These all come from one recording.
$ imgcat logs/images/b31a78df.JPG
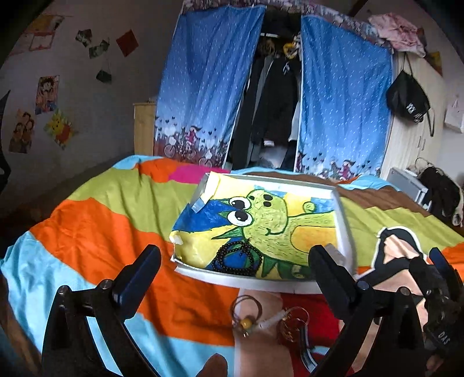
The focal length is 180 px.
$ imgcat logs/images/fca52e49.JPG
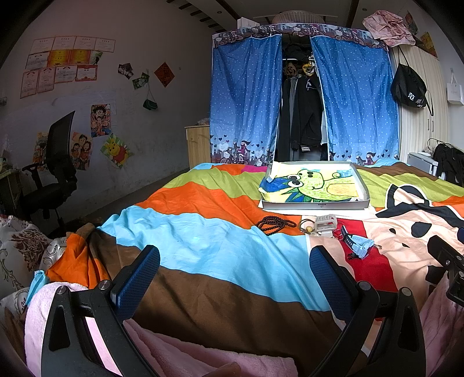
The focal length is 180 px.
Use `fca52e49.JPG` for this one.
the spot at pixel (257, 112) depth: 128.6 centimetres.
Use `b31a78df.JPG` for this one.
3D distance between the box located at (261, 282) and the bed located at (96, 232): 35.1 centimetres.
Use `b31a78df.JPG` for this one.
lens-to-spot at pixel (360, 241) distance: 34.3 centimetres.
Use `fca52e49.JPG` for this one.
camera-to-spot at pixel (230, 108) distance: 138.5 centimetres.
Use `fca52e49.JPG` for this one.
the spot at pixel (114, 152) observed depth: 166.2 centimetres.
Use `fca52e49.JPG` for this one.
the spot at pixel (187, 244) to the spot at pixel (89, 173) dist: 178.0 centimetres.
